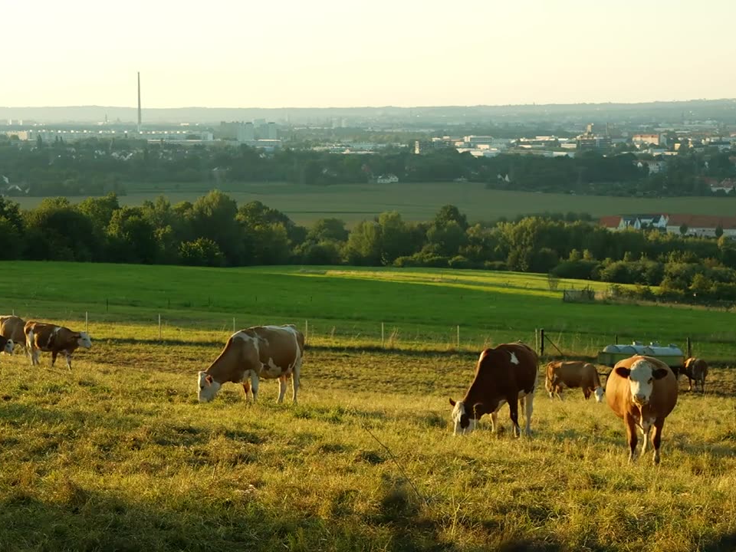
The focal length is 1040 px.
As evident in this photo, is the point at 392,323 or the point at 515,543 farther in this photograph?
the point at 392,323

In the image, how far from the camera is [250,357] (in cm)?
2178

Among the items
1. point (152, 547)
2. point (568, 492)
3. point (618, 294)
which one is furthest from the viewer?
point (618, 294)

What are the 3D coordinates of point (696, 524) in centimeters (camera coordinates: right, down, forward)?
(333, 252, 1061)

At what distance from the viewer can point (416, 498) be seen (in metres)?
11.2

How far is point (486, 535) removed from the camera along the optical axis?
10.2 metres

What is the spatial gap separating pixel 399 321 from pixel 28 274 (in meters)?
27.1

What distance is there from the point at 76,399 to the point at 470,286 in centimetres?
5467

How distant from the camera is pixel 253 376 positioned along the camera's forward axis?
2197cm

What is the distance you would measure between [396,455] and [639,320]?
40.1 m

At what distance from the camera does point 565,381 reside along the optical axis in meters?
29.9

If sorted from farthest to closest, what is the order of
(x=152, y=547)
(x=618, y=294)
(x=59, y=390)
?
(x=618, y=294)
(x=59, y=390)
(x=152, y=547)

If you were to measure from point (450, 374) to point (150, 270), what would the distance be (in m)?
42.5

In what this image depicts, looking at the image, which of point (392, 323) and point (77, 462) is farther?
point (392, 323)

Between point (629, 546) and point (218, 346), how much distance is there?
2774cm

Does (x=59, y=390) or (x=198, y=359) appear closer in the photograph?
(x=59, y=390)

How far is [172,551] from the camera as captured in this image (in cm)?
987

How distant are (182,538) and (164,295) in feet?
158

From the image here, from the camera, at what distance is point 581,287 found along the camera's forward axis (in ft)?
252

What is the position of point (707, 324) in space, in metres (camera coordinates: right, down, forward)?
(16.62, 2.39, 51.34)

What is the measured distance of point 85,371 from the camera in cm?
2634

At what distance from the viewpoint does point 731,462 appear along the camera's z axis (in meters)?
15.5

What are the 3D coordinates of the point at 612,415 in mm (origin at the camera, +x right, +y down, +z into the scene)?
(5357, 3055, 22923)
